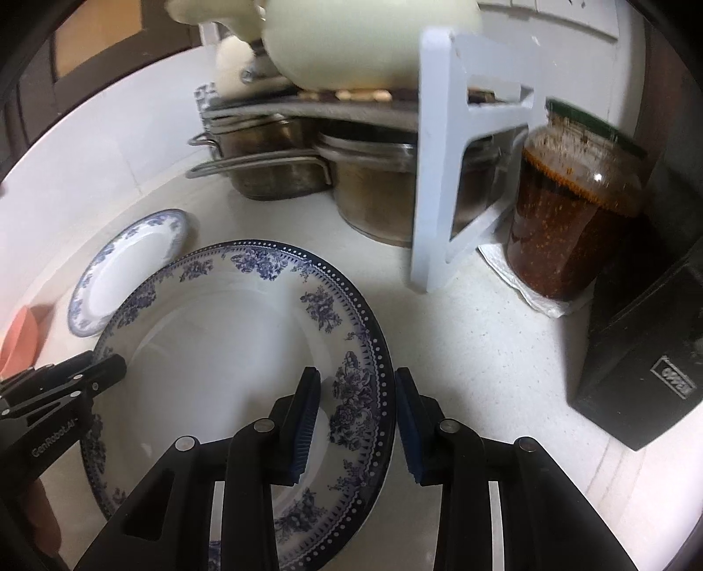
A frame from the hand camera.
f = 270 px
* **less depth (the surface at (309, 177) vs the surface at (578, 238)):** surface at (578, 238)
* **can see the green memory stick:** No.
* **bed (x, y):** Not in view.
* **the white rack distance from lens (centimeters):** 11.5
